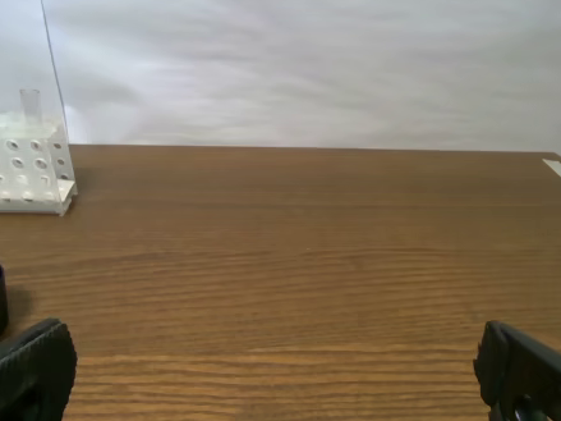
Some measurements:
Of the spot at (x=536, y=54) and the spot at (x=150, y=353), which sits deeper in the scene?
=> spot at (x=536, y=54)
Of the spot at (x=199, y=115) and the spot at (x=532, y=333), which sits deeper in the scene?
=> spot at (x=199, y=115)
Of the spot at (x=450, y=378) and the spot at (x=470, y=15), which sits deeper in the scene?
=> spot at (x=470, y=15)
